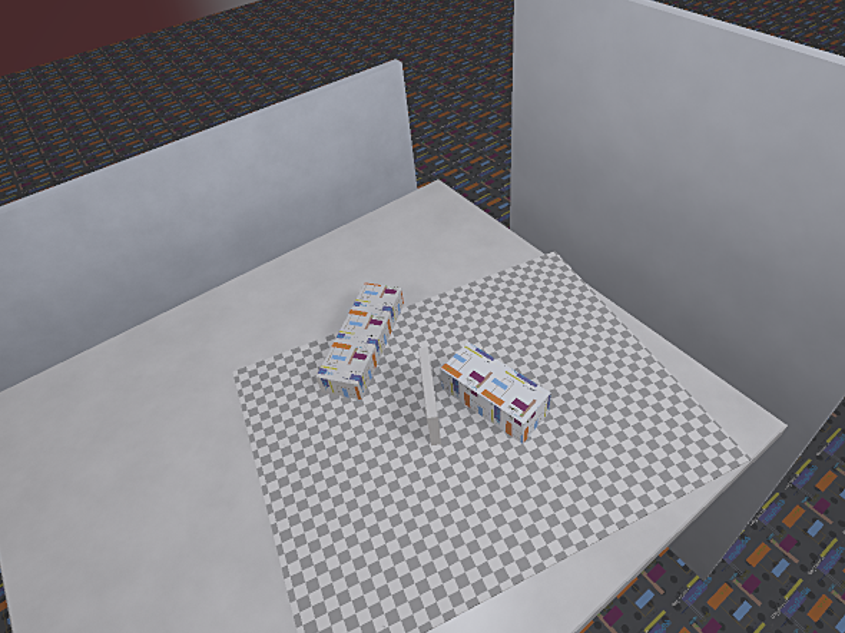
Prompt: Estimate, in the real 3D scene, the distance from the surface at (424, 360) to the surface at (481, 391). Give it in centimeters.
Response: 8.0 cm.

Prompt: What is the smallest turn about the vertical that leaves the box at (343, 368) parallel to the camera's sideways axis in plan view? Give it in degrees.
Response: 73°.

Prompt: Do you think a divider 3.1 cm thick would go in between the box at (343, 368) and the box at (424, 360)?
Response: Yes.

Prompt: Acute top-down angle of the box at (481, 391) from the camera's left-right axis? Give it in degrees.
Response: 43°.

